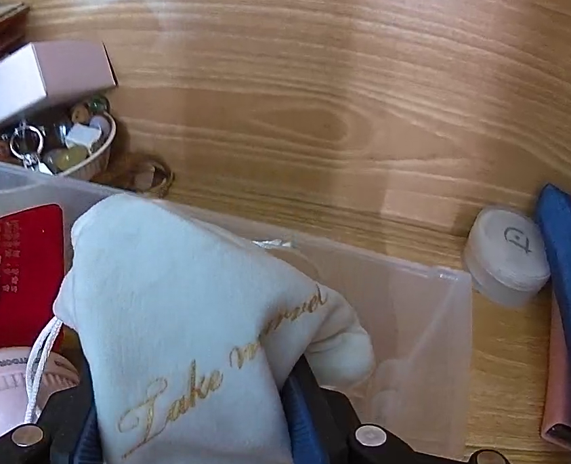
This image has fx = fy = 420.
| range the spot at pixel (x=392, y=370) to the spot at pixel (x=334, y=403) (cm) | 10.3 |
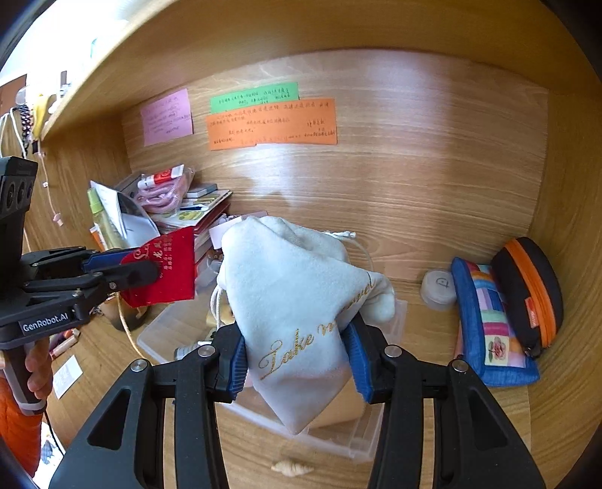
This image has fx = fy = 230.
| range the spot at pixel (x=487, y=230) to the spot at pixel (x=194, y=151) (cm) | 49.7 |
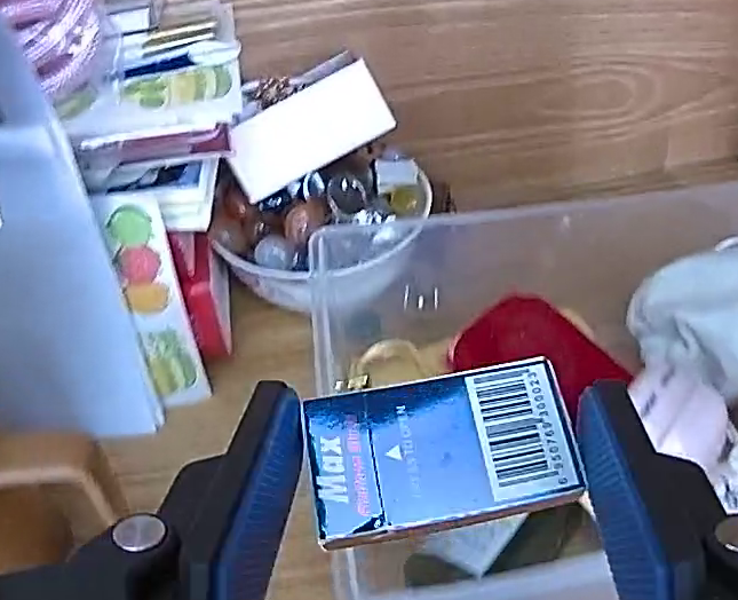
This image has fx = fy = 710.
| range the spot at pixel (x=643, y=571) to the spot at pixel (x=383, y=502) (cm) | 4.7 |
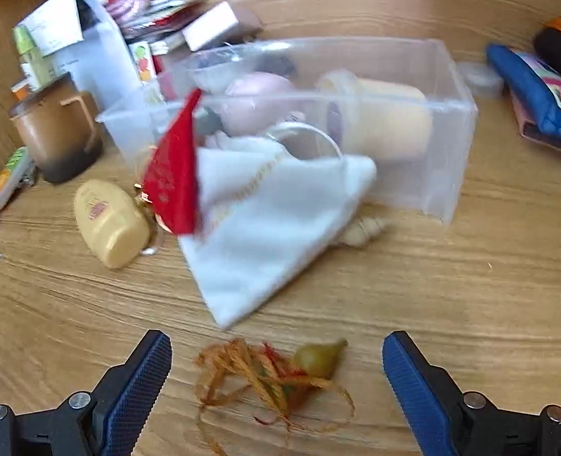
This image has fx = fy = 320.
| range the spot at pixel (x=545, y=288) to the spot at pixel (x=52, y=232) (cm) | 38.3 |
